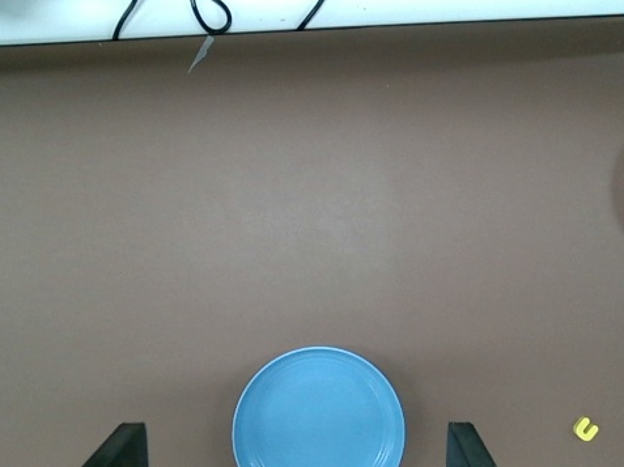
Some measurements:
In camera coordinates, the spot at pixel (489, 230) has a depth of 24.4 inches.
The camera sees the spot at pixel (565, 140) at a depth of 24.7 inches.
The spot at pixel (534, 380) is at a depth of 23.8 inches.
In camera coordinates, the spot at pixel (346, 132) has a depth of 24.7 inches.
